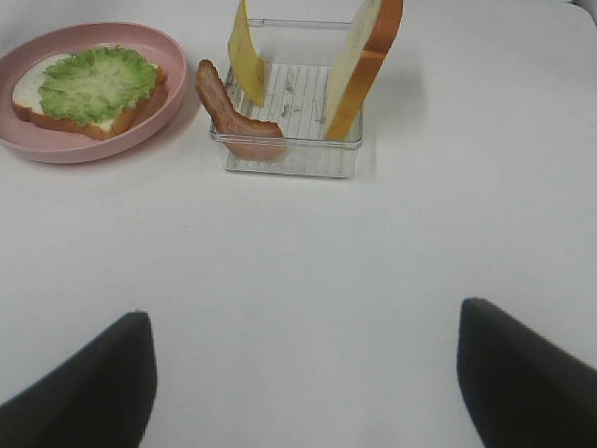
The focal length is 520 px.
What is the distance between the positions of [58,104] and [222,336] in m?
0.29

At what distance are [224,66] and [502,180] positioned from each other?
320 mm

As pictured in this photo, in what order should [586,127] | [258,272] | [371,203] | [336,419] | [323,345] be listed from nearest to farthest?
[336,419], [323,345], [258,272], [371,203], [586,127]

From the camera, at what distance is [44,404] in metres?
0.08

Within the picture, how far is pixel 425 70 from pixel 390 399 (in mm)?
371

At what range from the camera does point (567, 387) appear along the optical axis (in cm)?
8.1

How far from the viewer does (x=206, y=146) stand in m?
0.50

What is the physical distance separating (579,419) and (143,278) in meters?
0.37

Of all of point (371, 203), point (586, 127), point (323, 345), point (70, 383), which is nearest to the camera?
point (70, 383)

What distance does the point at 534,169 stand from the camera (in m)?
0.48

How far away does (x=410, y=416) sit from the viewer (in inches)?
13.57

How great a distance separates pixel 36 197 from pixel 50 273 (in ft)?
0.29

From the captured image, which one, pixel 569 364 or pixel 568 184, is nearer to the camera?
pixel 569 364

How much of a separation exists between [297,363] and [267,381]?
0.02 m

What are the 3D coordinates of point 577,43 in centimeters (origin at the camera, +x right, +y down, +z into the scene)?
(32.3, -20.9, 60.3)

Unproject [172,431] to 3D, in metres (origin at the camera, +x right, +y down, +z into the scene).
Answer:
(-0.080, 0.133, 0.341)

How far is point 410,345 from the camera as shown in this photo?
375 millimetres

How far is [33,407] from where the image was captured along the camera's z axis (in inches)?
3.14

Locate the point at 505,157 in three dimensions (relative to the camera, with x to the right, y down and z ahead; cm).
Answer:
(19.5, -6.3, 49.1)

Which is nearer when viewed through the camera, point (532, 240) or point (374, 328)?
point (374, 328)

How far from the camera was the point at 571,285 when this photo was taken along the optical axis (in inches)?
15.92

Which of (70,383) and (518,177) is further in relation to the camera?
(518,177)

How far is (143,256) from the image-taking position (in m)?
0.42
